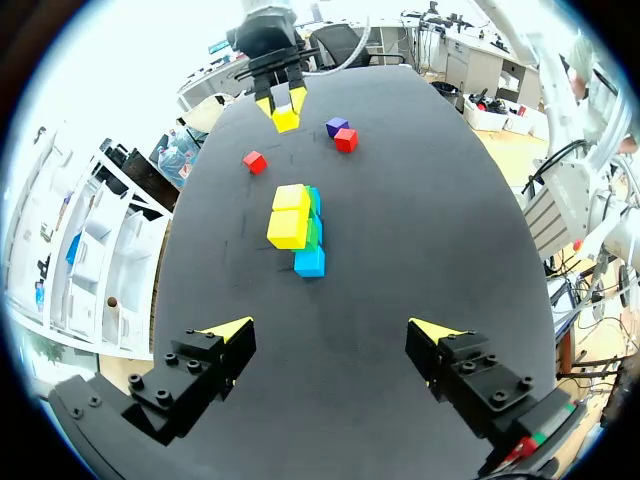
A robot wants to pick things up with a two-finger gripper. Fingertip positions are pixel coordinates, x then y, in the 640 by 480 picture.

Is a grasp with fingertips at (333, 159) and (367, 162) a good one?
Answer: No

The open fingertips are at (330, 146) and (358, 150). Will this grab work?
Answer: Yes

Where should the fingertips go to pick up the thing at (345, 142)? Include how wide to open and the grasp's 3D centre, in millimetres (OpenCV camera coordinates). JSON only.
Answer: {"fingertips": [[324, 145], [369, 145]], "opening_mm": 81, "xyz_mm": [30, -178, 346]}

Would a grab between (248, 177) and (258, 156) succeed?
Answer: Yes

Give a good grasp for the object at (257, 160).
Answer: [[245, 174], [265, 157]]

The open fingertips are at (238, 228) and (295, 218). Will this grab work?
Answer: No

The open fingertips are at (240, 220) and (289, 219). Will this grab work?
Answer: No

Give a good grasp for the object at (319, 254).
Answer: [[281, 257], [310, 195]]

